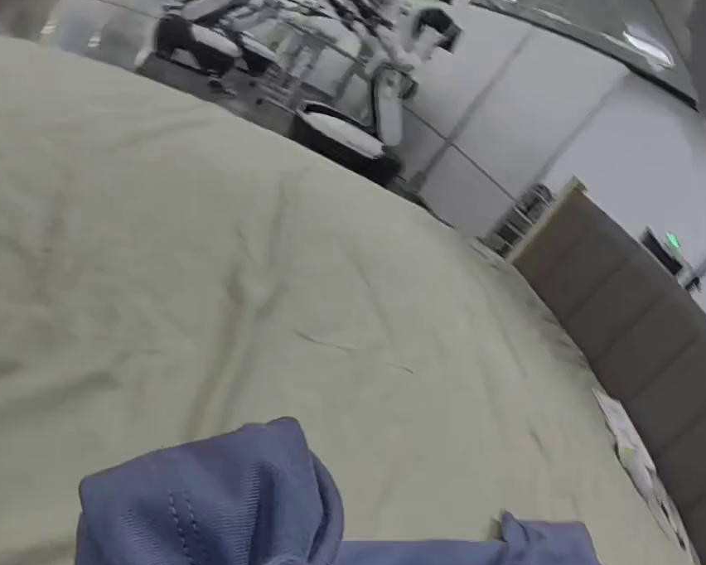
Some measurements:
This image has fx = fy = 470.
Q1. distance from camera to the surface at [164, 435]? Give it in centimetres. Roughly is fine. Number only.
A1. 26

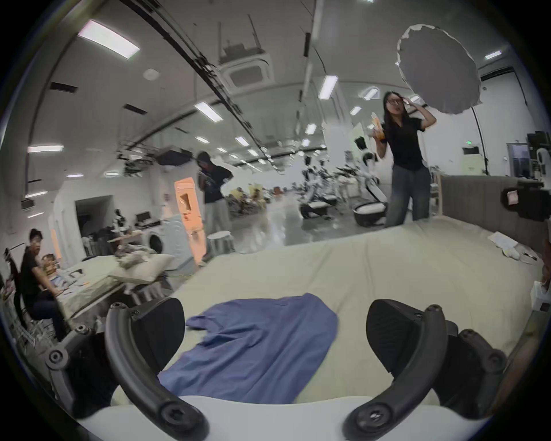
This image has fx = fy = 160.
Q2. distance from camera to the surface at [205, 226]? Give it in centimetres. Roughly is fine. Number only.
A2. 228

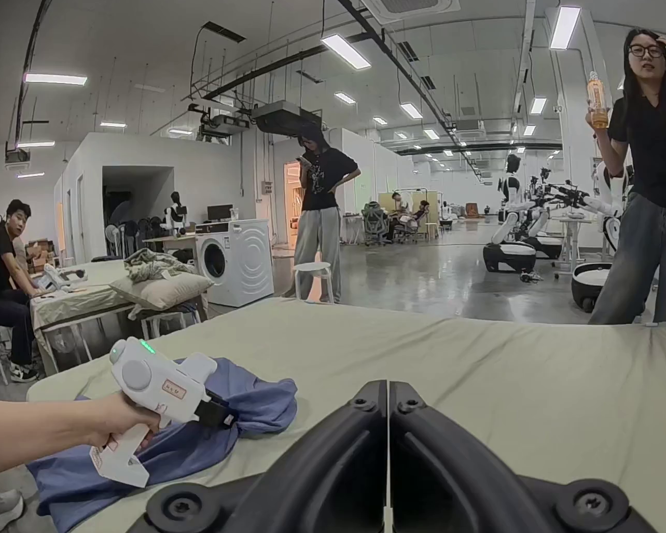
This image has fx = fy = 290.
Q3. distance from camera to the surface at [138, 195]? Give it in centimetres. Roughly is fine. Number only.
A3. 707

